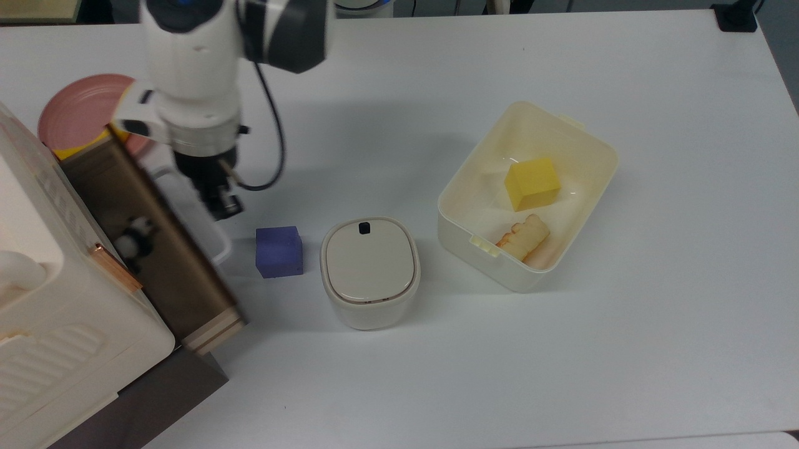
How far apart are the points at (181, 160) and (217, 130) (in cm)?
7.9
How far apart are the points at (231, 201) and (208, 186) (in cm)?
3.3
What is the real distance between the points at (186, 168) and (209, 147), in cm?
5.9
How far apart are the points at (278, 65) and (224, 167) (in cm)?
13.6
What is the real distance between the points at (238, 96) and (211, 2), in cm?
11.7
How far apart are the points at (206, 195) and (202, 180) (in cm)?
5.5
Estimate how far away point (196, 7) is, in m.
0.482
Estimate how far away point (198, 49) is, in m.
0.492
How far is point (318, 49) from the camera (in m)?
0.589
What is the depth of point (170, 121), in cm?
57.0
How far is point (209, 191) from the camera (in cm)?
69.7
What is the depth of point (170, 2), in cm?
47.9
